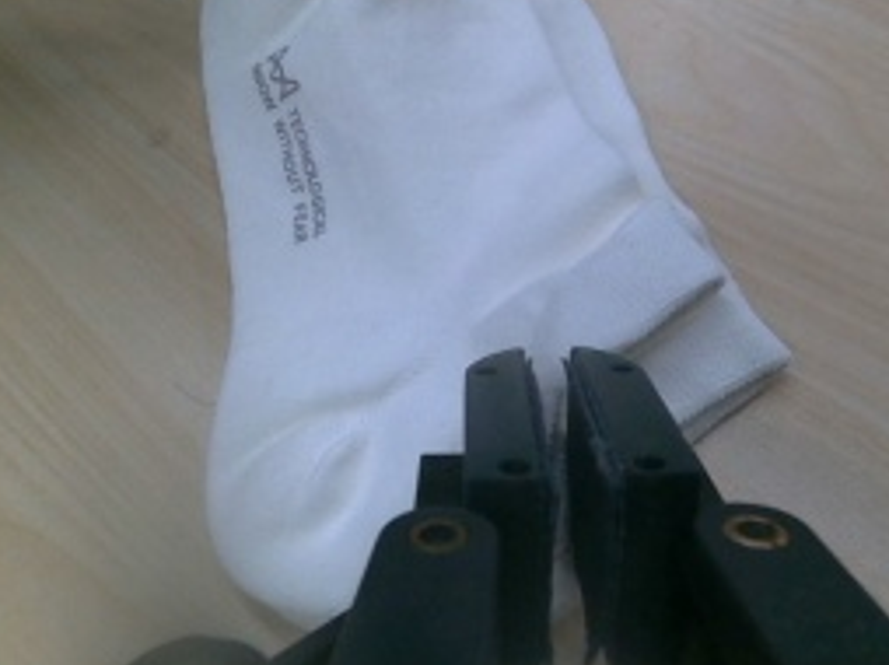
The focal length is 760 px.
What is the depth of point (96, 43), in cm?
21.3
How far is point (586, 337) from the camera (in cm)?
11.4
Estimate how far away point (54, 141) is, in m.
0.193
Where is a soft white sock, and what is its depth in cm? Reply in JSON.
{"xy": [453, 232], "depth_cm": 13.9}
